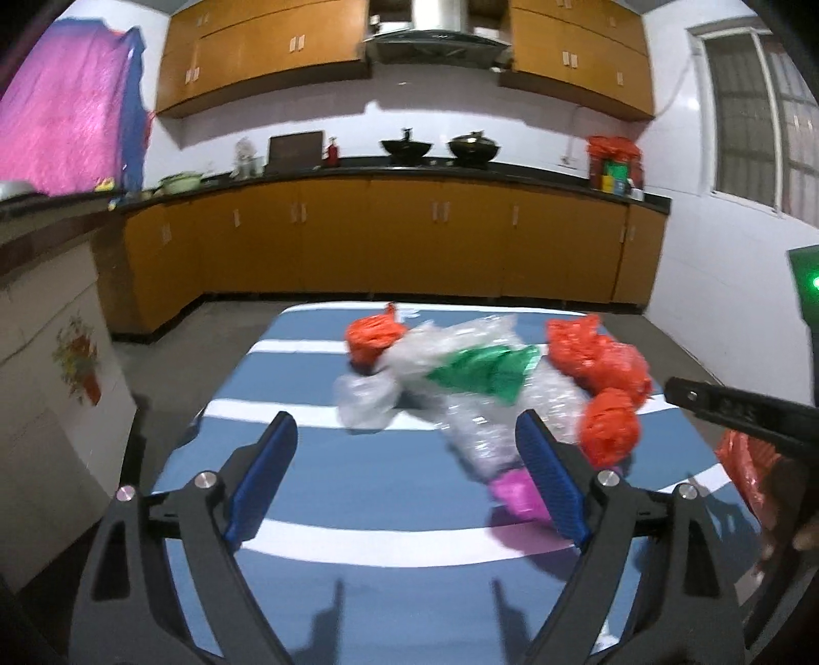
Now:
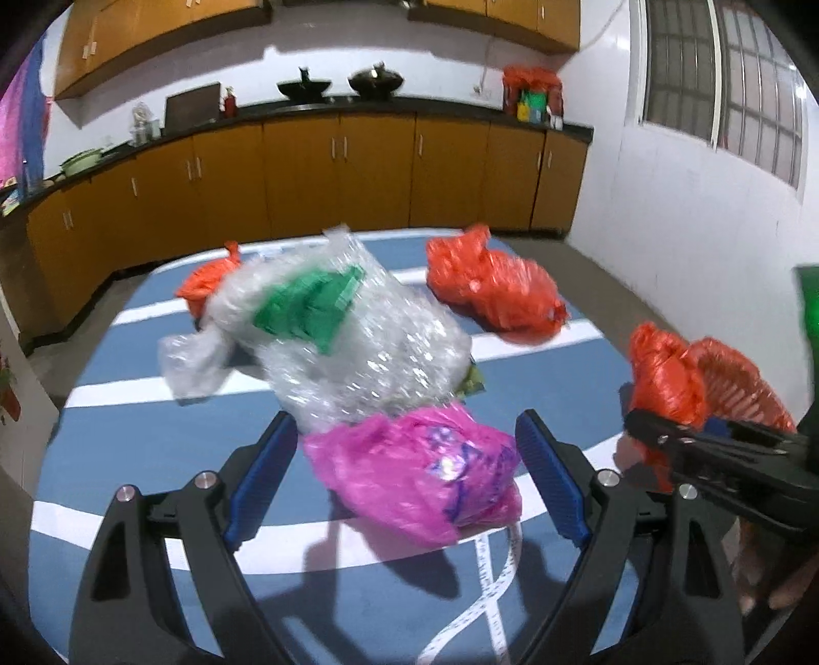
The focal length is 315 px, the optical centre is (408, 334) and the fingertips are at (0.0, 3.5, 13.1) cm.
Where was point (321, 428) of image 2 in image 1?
[497, 465]
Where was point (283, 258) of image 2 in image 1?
[460, 327]
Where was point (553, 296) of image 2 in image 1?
[644, 374]
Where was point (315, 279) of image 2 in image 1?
[499, 349]
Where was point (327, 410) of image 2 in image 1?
[503, 451]
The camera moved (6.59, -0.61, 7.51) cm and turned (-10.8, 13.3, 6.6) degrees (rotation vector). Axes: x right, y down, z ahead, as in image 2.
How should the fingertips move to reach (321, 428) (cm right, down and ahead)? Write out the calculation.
Match in image 1: (497, 465)
Lens distortion: too large to triangulate
Depth by eye ≈ 15.3 cm
Right of the camera ≈ -4.5 cm
Down from the camera ≈ 4.9 cm
From the fingertips = (right, down, depth) - fingertips = (-4.5, 4.9, 15.3) - (0.0, 3.5, 13.1) = (-4.5, 1.4, 2.2) cm
Between the fingers? no
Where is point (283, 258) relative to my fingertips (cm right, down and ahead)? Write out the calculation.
Match in image 1: (460, 327)
Lens distortion: too large to triangulate
Depth by eye ≈ 19.1 cm
Right of the camera ≈ -8.2 cm
Down from the camera ≈ -5.0 cm
From the fingertips = (right, down, depth) - fingertips = (-8.2, -5.0, 19.1) - (0.0, 3.5, 13.1) = (-8.2, -8.5, 6.0) cm
Between the fingers? no
